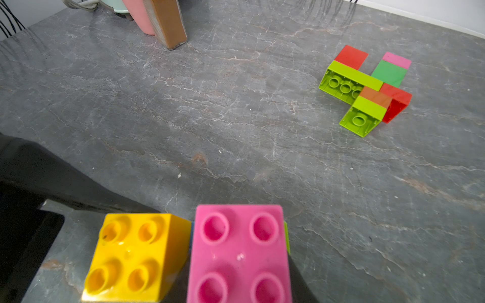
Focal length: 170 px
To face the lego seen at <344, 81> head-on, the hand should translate 137 millimetres right and 65 millimetres up.
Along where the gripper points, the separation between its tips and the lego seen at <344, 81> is 174 millimetres.
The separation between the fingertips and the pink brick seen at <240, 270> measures 46 millimetres.
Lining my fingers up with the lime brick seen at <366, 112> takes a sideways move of 138 millimetres right.
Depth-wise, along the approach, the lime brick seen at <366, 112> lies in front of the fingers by 120 millimetres.
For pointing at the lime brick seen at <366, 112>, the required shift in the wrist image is up.
